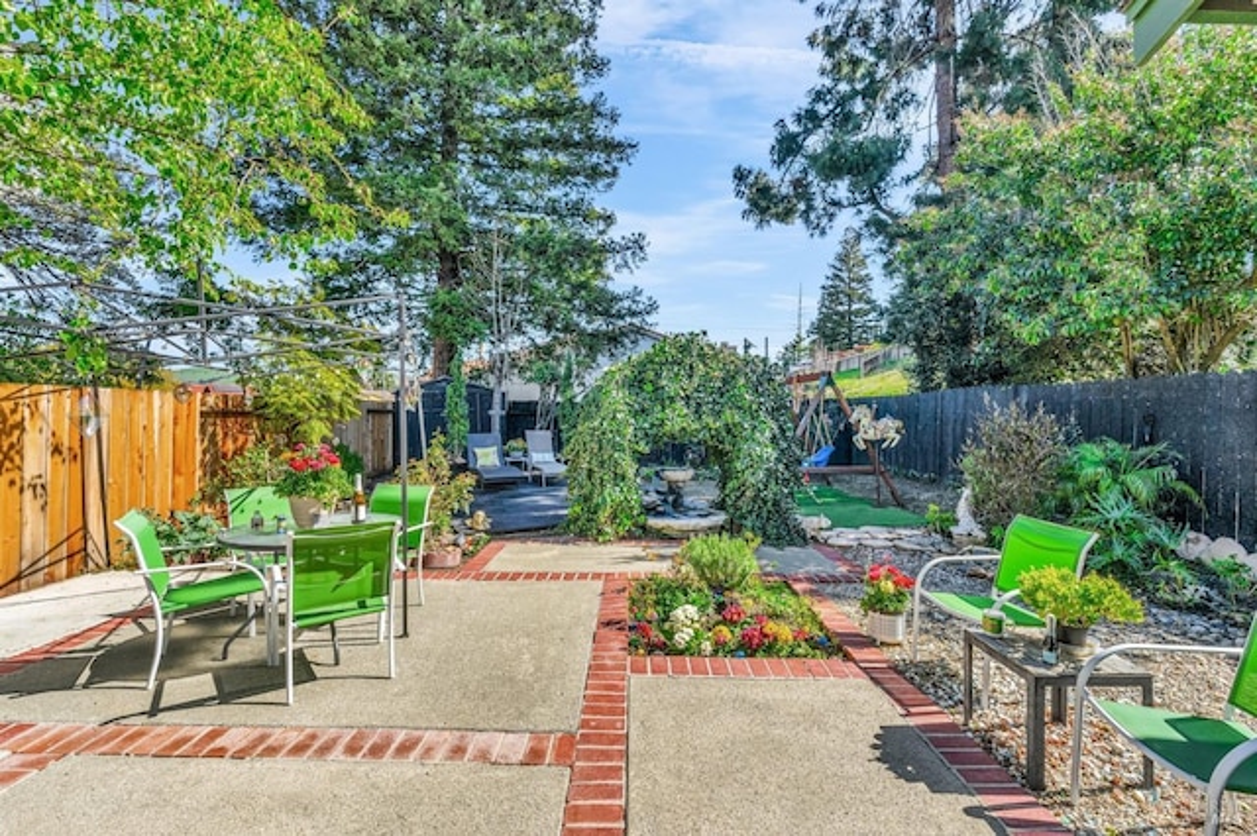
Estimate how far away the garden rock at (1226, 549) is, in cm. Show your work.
Endpoints: (1199, 556), (1247, 558)
Actual size ~ 39.4 cm
Size in the image = sqrt((1247 - 1199)**2 + (558 - 556)**2) = 48 px
Focal length ~ 640 px
Distance from the camera = focal length * actual size / size in the image = 640 * 39.4 / 48 = 525.3 cm
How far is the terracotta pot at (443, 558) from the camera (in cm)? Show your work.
Endpoints: (423, 558), (462, 556)
Actual size ~ 35.2 cm
Size in the image = sqrt((462 - 423)**2 + (558 - 556)**2) = 39 px
Distance from the camera = focal length * actual size / size in the image = 640 * 35.2 / 39 = 577.6 cm
